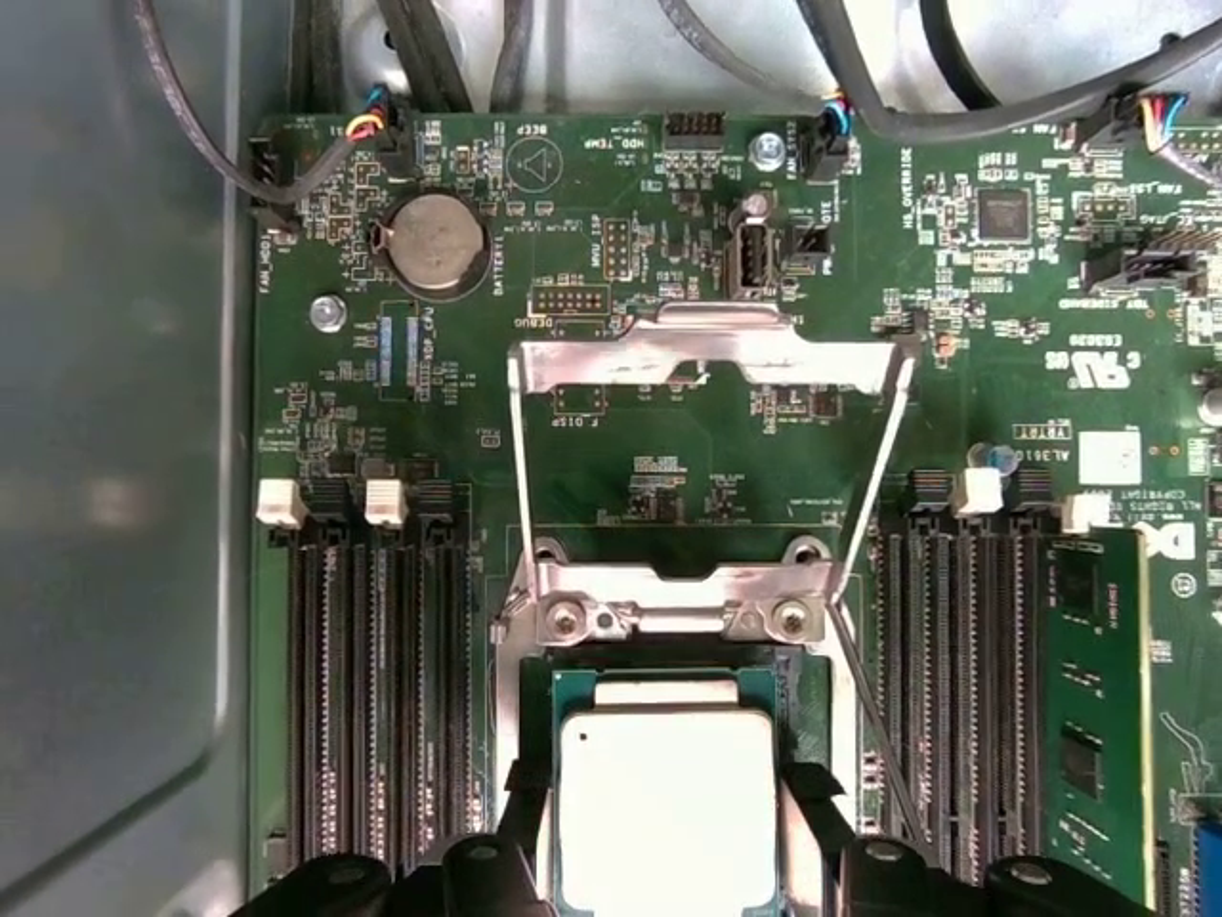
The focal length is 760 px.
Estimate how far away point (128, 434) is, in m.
0.124
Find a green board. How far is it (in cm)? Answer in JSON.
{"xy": [694, 472], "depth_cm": 16.2}
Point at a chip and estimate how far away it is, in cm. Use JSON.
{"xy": [1003, 209], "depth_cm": 16.3}
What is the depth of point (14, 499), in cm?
9.9
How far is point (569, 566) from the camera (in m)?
0.156
